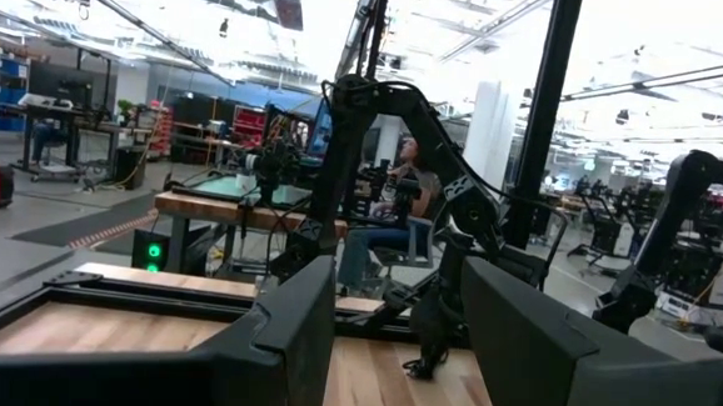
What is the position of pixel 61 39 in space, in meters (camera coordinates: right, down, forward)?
(-3.818, -2.089, 5.222)

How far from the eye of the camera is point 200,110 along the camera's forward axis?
17.377ft

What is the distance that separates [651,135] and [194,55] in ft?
18.699

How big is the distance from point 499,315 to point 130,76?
6233 millimetres

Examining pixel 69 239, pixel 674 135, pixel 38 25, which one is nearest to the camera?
pixel 69 239

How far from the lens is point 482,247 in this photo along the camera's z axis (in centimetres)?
57.8

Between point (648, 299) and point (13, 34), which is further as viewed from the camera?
point (13, 34)

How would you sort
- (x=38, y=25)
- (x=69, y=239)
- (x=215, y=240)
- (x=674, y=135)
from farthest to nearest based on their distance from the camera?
(x=38, y=25) > (x=674, y=135) > (x=69, y=239) > (x=215, y=240)

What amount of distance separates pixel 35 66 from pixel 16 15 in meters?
0.791

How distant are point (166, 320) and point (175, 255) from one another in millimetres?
1281

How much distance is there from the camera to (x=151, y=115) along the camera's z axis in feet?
17.385

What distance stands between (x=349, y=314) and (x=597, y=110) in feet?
17.012

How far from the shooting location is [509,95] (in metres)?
4.307

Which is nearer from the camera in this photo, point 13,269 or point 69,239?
point 13,269

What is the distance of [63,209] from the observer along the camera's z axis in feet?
12.881

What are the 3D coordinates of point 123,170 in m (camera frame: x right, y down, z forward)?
(-2.988, -0.407, 5.126)

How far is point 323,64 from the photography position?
5211mm

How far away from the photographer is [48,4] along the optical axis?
5070 mm

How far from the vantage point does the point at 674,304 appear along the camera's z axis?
3.484 m

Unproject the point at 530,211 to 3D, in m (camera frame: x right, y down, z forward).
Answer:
(0.284, 0.015, 0.671)

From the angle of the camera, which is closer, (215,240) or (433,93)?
(215,240)

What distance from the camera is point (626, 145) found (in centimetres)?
480.5

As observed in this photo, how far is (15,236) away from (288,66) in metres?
3.371
